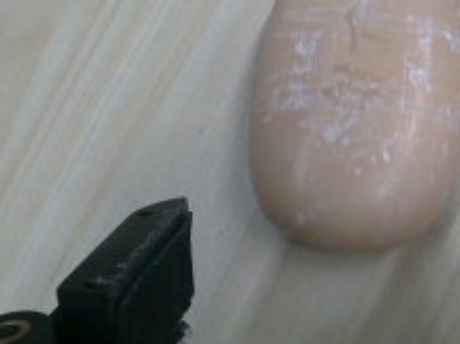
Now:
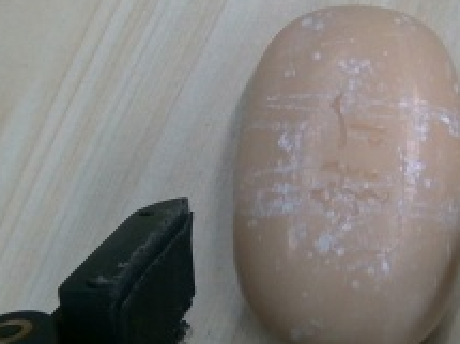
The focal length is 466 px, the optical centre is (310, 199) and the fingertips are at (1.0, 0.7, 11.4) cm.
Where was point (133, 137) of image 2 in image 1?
[162, 58]
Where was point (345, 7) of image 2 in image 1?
out of view
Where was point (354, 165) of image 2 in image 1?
[362, 68]
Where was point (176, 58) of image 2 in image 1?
out of view
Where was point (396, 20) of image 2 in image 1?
out of view
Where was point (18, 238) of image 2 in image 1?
[51, 142]
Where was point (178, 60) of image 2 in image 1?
out of view
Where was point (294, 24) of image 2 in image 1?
out of view
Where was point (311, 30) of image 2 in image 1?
out of view
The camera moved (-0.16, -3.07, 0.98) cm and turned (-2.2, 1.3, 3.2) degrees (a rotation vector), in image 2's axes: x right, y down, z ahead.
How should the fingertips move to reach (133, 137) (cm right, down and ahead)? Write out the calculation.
In image 1: (162, 58)
Lens distortion: small
Corrected for the turn = (162, 58) rotated by (2.2, -1.3, -3.2) degrees = (140, 46)
Parallax in y = 46 - 137 = -91 px
Pixels from centre = 46 - 199 = -153 px
Depth = (focal length * move down - pixels from centre * move ahead) / parallax = (466 * (-3.07) - (-153) * 0.98) / (-91) = (-1430.62 - (-149.94)) / (-91) = -1280.68 / (-91) = 14.1 cm
Right of the camera = (x - centre x) * depth / focal length = (133 - 310) * 14.1 / 466 = -5.4 cm
Down from the camera = (y - centre y) * depth / focal length = (137 - 199) * 14.1 / 466 = -1.9 cm
From the fingertips = (right, down, depth) - fingertips = (-5.4, -1.9, 14.1) - (1.0, 0.7, 11.4) = (-6.4, -2.6, 2.7) cm
Would closing now pinch that exact spot? no
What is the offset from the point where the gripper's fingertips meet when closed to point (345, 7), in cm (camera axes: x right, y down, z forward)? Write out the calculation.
In image 1: out of view, so can't triangulate
Estimated depth ~ 12.5 cm
Right of the camera = (x - centre x) * depth / focal length = (345 - 310) * 12.5 / 466 = 0.9 cm
Down from the camera = (y - centre y) * depth / focal length = (7 - 199) * 12.5 / 466 = -5.2 cm
From the fingertips = (right, down, depth) - fingertips = (0.9, -5.2, 12.5) - (1.0, 0.7, 11.4) = (-0.1, -5.9, 1.1) cm
Would closing now pinch that exact spot? no
